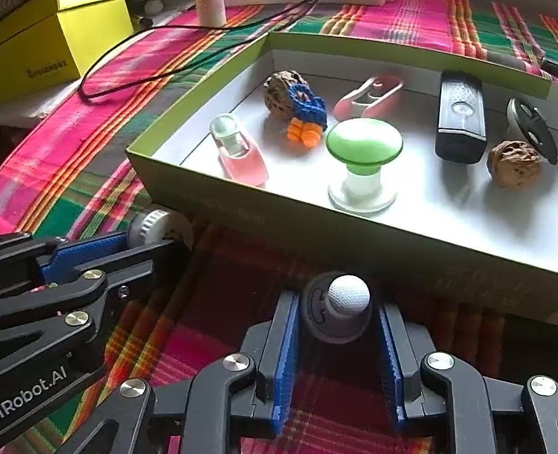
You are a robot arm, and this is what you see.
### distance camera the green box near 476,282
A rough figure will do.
Depth: 11cm.

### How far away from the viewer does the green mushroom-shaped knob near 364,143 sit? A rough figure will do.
Close to 14cm.

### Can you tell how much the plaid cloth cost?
No, I can't tell its price.

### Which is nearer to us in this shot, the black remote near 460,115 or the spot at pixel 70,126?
The black remote near 460,115, I think.

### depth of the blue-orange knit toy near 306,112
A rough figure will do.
The blue-orange knit toy near 306,112 sits about 18cm away.

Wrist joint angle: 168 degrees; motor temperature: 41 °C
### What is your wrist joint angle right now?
My wrist joint angle is 168 degrees.

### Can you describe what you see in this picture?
I see black gripper fingers around a small round object with a white knob, in front of an open box of small items on a colourful plaid cloth.

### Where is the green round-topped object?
It is inside the open box with the green rim.

